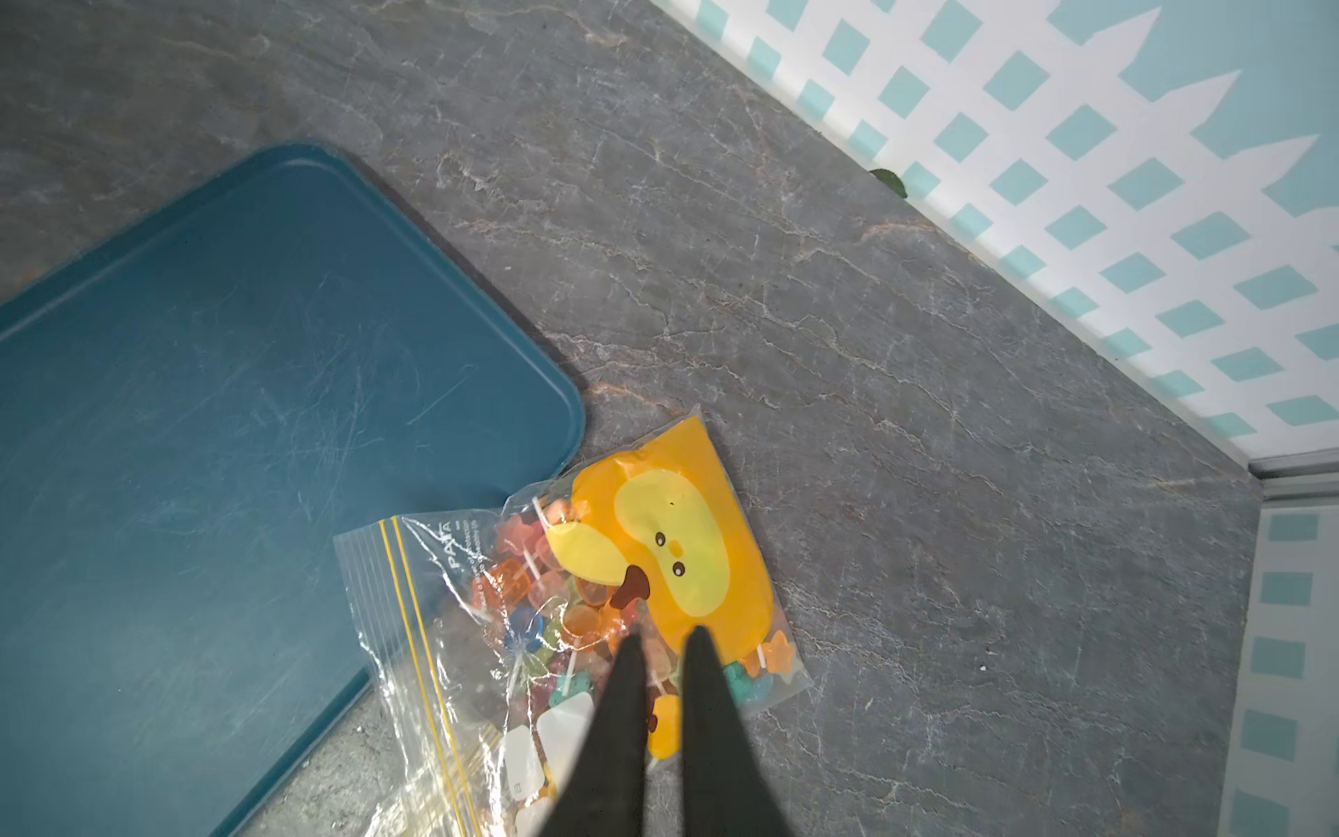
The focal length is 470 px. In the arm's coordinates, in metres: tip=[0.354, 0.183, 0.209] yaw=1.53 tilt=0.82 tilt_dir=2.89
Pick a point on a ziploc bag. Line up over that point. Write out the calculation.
Ziploc bag: at (499, 602)
Going straight down, the gripper lands at: (591, 613)
Offset right in the image ≈ -0.049 m
Offset up in the image ≈ 0.005 m
Image right, in the arm's axes = (cos(yaw), sin(yaw)) = (cos(1.53), sin(1.53)) = (0.041, 0.999)
Image up, in the arm's axes = (-sin(yaw), cos(yaw)) = (-0.999, 0.041)
Move = offset right · image right + offset up · image up = -0.049 · (0.041, 0.999) + 0.005 · (-0.999, 0.041) = (-0.007, -0.049) m
Target = tip + move = (0.354, 0.183) + (-0.007, -0.049) = (0.347, 0.134) m
Length of the move = √((-0.007)² + (-0.049)²) = 0.049 m
Lined up already (within 0.02 m)? 0.049 ≥ 0.02, so no
